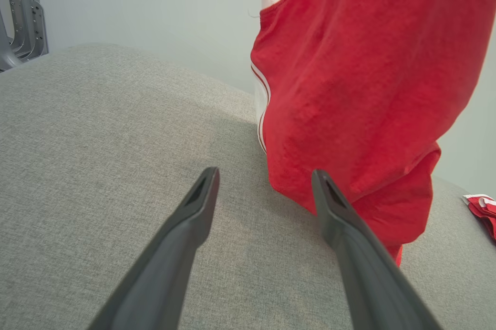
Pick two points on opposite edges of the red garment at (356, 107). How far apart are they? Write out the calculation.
Physical size ≈ 16.7 cm
Edges: (262, 84), (447, 129)
Size in the image = √((447 - 262)² + (129 - 84)²) = 190 px
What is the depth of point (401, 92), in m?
0.17
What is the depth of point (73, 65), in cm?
32.6
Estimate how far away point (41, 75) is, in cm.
28.9
